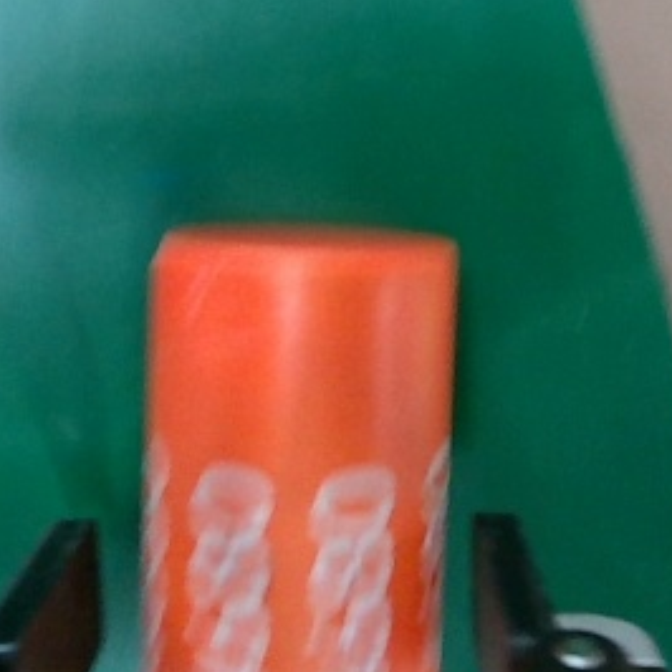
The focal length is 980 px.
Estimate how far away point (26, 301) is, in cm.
16.6
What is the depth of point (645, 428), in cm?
18.3
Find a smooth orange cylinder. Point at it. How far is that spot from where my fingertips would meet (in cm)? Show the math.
Where the fingertips would meet: pixel (287, 562), depth: about 16.4 cm
Smooth orange cylinder: pixel (304, 433), depth: about 12.7 cm
Forward = object depth - fingertip depth = 12.7 - 16.4 = -3.7 cm
Right of the fingertips: about 0.5 cm
Down from the fingertips: about -3.1 cm
Total distance = sqrt(forward^2 + right^2 + down^2) = sqrt((-3.7)^2 + 0.5^2 + (-3.1)^2) = 4.9 cm
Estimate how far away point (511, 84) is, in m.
0.173
